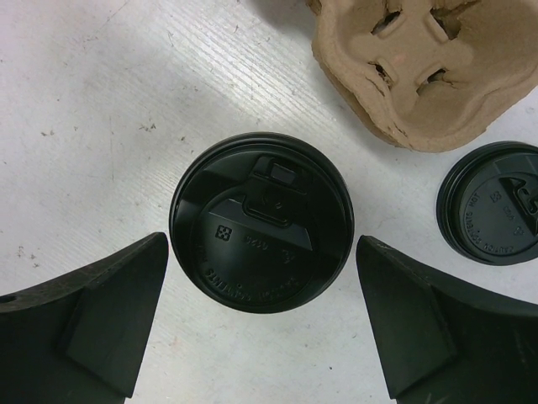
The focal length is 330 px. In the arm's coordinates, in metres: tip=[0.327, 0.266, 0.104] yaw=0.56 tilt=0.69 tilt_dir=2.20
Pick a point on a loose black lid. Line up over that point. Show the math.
Loose black lid: pixel (496, 215)
Spot straight below the gripper: (260, 242)
Error right in the picture ≈ 0.157 m
Error up in the picture ≈ -0.003 m
Picture right, in the arm's axes = (cos(yaw), sin(yaw)) = (cos(0.56), sin(0.56)) = (0.847, 0.531)
Picture up, in the arm's axes = (-sin(yaw), cos(yaw)) = (-0.531, 0.847)
Move = error right × picture right + error up × picture up = 0.157 × (0.847, 0.531) + (-0.003) × (-0.531, 0.847) = (0.135, 0.081) m
New position = tip + move = (0.327, 0.266) + (0.135, 0.081) = (0.462, 0.347) m
Distance to move = √(0.135² + 0.081²) = 0.157 m
Lined up before the move (within 0.02 m)? 0.157 ≥ 0.02, so no
